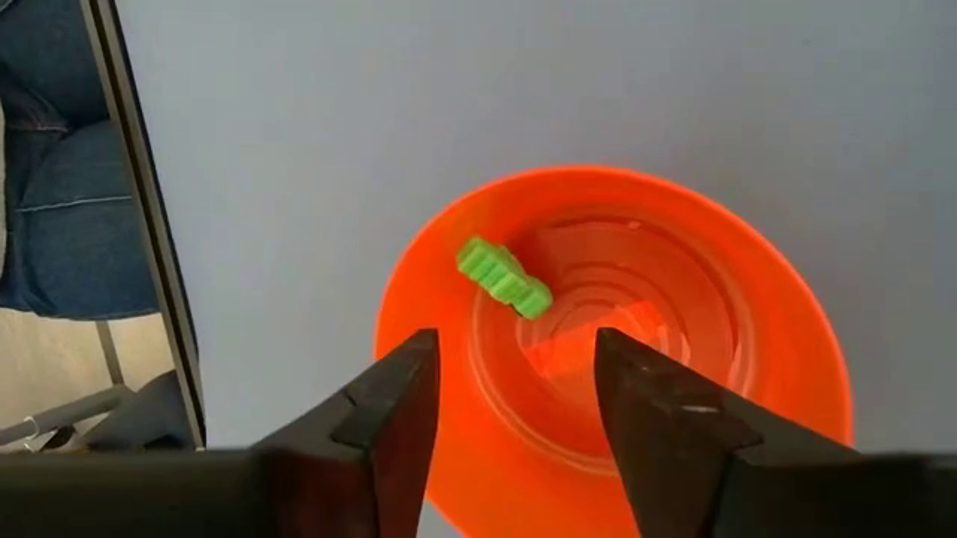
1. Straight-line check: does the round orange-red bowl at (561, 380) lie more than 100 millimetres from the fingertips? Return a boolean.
false
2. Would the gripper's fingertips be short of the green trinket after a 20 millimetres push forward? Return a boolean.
true
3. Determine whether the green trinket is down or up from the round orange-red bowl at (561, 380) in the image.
up
